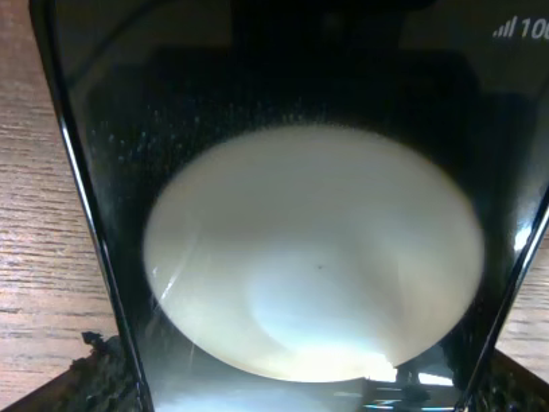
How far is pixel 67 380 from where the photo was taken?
77mm

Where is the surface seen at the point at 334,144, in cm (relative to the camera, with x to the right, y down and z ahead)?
(0.9, -0.9, 6.4)

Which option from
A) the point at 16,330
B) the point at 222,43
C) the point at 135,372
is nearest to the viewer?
the point at 222,43

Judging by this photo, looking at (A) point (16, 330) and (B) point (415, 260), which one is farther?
(A) point (16, 330)

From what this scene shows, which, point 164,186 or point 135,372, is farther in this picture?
point 135,372

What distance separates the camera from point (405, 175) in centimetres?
6.5

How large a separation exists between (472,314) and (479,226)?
0.061ft

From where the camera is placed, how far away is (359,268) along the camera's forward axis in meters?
0.073

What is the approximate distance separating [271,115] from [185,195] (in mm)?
19

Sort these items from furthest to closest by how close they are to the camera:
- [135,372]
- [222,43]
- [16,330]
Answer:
[16,330] → [135,372] → [222,43]

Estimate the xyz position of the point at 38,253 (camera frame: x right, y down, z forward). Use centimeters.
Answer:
(-7.1, 1.4, 13.8)

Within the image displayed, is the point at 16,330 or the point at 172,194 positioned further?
the point at 16,330

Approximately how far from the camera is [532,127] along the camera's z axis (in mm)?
60

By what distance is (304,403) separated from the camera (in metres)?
0.091

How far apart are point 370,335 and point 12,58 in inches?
4.12

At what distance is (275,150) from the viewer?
0.213 feet

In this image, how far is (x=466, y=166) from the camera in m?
0.064

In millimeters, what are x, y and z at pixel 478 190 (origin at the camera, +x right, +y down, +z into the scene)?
(32, -2, 65)

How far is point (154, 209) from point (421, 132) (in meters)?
0.043

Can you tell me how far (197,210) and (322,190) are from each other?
20 mm

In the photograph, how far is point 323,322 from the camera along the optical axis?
79 mm

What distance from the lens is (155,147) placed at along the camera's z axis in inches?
2.61
